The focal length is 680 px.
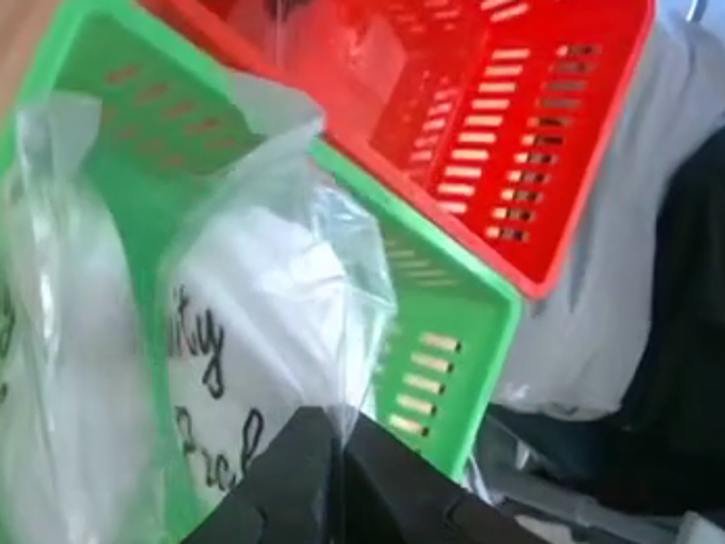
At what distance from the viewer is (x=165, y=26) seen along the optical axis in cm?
12.7

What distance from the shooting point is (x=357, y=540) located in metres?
0.082

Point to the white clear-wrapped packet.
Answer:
(226,388)

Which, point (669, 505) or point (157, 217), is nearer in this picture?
point (157, 217)

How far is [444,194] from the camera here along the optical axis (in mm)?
250

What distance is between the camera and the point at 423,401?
0.212 m

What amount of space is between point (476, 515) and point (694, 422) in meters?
0.799

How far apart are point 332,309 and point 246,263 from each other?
0.017m

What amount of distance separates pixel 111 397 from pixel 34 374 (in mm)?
14

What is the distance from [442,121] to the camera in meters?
0.259

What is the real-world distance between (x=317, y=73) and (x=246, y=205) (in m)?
0.115

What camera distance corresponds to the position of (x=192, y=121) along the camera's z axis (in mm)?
148

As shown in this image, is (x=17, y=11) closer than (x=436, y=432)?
Yes

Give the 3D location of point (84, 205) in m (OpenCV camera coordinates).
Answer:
(-0.052, -0.013, 0.121)

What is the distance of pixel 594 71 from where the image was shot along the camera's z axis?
240 mm

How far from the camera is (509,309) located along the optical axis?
0.211m

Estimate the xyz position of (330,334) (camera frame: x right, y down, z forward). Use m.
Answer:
(-0.005, 0.010, 0.109)

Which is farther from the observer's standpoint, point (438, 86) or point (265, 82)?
point (438, 86)
